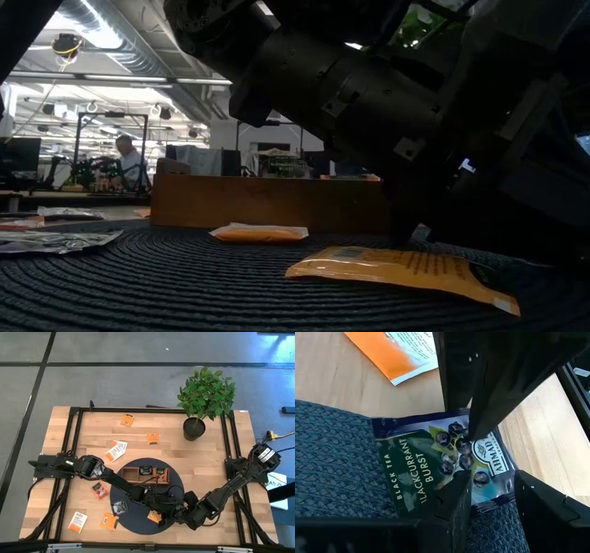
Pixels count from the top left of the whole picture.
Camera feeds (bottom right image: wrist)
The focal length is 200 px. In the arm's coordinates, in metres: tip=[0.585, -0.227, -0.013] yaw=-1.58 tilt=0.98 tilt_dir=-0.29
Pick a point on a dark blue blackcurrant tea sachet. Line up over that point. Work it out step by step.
Dark blue blackcurrant tea sachet: pixel (436, 464)
Going straight down, the gripper lands at: (481, 484)
Gap right in the picture ≈ -0.026 m
Gap up in the picture ≈ 0.011 m
Picture right, in the arm's axes = (cos(yaw), sin(yaw)) = (cos(-1.58), sin(-1.58)) = (-0.009, -1.000)
Picture up, in the arm's axes = (-sin(yaw), cos(yaw)) = (1.000, -0.009)
Move = gap right × picture right + gap up × picture up = -0.026 × (-0.009, -1.000) + 0.011 × (1.000, -0.009) = (0.011, 0.026) m
Target = tip + move = (0.585, -0.227) + (0.011, 0.026) = (0.596, -0.201) m
Length of the move = √(0.011² + 0.026²) = 0.028 m
Lined up before the move (within 0.02 m)? 0.028 ≥ 0.02, so no
